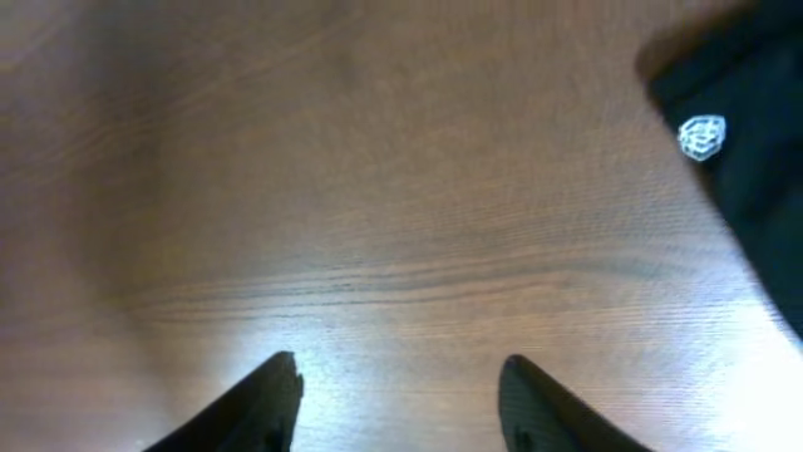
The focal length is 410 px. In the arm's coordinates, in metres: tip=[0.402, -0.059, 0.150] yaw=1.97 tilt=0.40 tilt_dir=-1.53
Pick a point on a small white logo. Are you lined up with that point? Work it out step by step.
Small white logo: at (700, 136)
Going straight down, the gripper lands at: (500, 211)
Gap right in the picture ~ 0.087 m
Gap up in the picture ~ 0.047 m
Picture right, in the arm's axes = (cos(yaw), sin(yaw)) = (cos(1.97), sin(1.97)) = (-0.389, 0.921)
Picture up, in the arm's axes = (-sin(yaw), cos(yaw)) = (-0.921, -0.389)
Move = gap right * picture right + gap up * picture up = 0.087 * (-0.389, 0.921) + 0.047 * (-0.921, -0.389) = (-0.077, 0.062) m
Target = tip + move = (0.402, -0.059) + (-0.077, 0.062) = (0.325, 0.003) m
Length of the move = sqrt((-0.077)**2 + 0.062**2) = 0.099 m
Lined up (within 0.02 m)? 0.099 >= 0.02, so no
